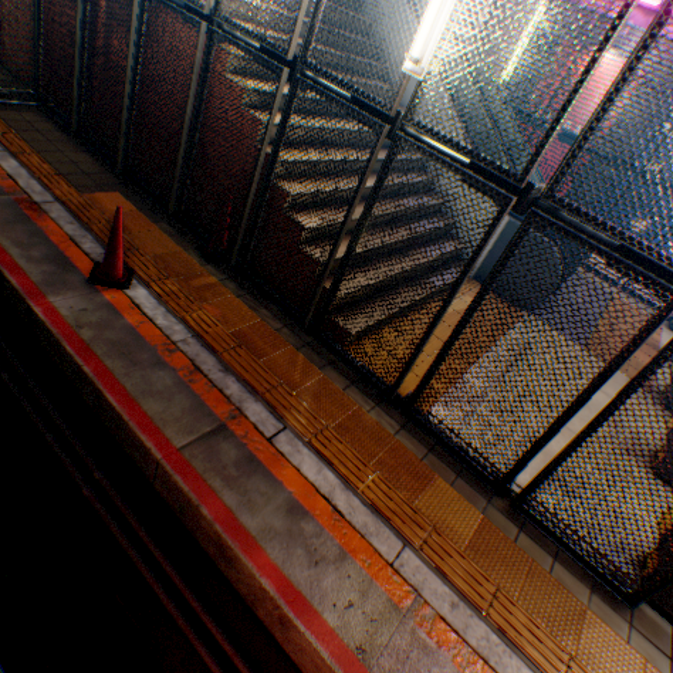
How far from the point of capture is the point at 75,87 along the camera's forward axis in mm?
6482

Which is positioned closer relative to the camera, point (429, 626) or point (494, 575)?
point (429, 626)

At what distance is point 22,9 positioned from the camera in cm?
655

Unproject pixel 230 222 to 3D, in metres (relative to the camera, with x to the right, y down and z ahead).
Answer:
(-1.28, -1.40, 5.42)

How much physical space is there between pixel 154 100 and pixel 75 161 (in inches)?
70.1

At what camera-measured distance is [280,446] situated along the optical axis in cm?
401

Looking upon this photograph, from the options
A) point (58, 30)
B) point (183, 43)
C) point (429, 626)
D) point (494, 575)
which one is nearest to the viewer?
point (429, 626)

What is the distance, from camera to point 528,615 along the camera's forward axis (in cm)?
365

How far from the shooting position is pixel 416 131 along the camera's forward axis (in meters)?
3.69

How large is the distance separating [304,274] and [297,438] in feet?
6.64

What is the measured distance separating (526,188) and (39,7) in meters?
7.63

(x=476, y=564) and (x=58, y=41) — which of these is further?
(x=58, y=41)

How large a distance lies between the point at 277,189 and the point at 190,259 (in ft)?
4.68

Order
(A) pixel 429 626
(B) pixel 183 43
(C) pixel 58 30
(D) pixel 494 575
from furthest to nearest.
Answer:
(C) pixel 58 30 > (B) pixel 183 43 > (D) pixel 494 575 > (A) pixel 429 626

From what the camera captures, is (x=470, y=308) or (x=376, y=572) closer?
(x=376, y=572)

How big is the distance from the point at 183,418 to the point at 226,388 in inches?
20.1

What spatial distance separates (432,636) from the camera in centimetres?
330

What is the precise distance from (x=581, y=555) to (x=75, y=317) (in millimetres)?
5028

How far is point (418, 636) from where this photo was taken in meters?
3.27

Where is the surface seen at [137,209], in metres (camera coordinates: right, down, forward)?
(-2.71, -1.74, 6.05)

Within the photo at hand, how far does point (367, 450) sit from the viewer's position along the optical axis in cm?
432

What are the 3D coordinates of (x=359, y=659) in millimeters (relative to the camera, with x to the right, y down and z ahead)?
(147, 2028, 3033)

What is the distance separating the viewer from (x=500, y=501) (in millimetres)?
4453
